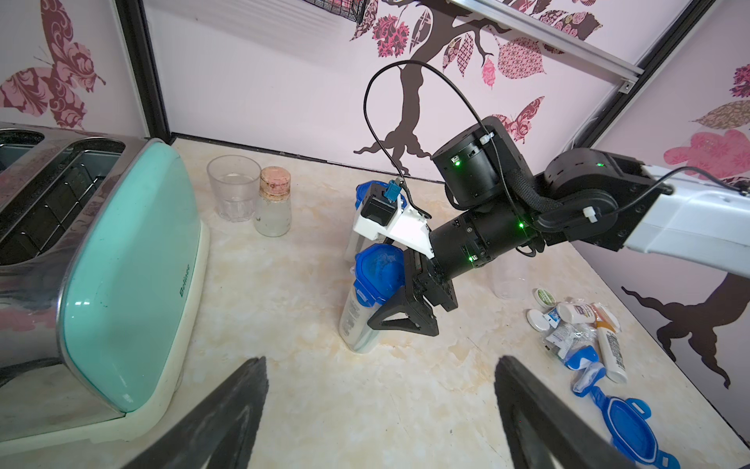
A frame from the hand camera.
Prompt: Figure out the distance from the fingertips to the blue lid located at [379, 269].
(a) 8.9 in (b) 5.8 in
Response: (a)

